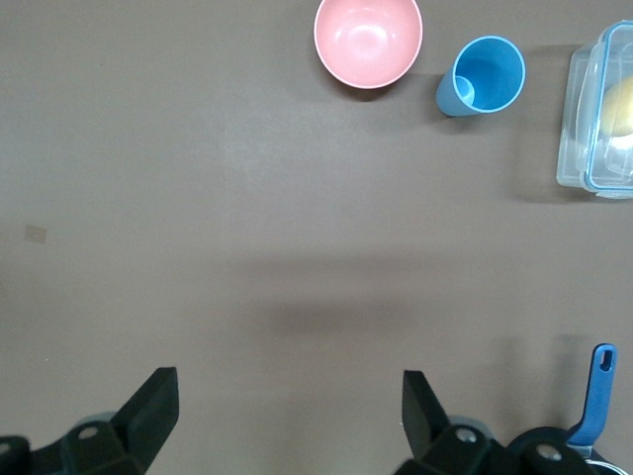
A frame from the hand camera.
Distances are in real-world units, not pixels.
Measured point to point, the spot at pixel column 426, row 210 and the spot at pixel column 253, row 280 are 272 millimetres apart.
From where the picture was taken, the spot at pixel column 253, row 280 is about 565 millimetres away.
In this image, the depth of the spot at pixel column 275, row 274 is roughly 564 millimetres.
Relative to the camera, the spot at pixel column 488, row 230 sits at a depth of 559 millimetres.
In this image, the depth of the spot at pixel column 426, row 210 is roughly 554 millimetres.
